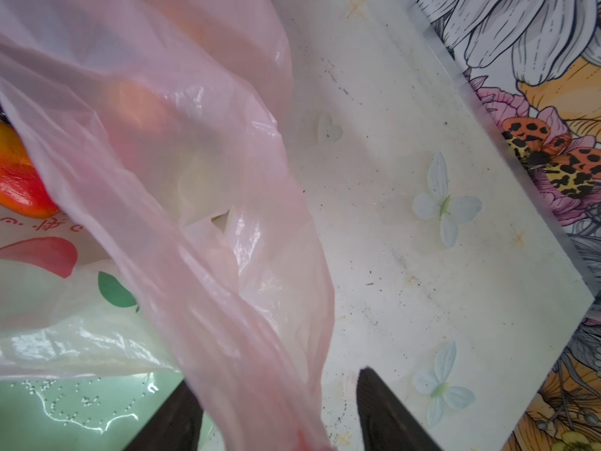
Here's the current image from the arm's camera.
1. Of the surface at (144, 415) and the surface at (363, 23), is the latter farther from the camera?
yes
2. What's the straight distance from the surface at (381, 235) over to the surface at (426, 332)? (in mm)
147 millimeters
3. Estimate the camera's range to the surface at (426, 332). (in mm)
358 millimeters
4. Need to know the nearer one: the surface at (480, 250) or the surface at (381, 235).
the surface at (381, 235)
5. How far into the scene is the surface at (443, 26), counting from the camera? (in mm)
364 millimeters
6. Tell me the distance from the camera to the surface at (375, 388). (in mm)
80 millimeters
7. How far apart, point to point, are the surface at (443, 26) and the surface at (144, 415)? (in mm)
558 millimeters
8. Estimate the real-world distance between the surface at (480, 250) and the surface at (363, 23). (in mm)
324 millimeters
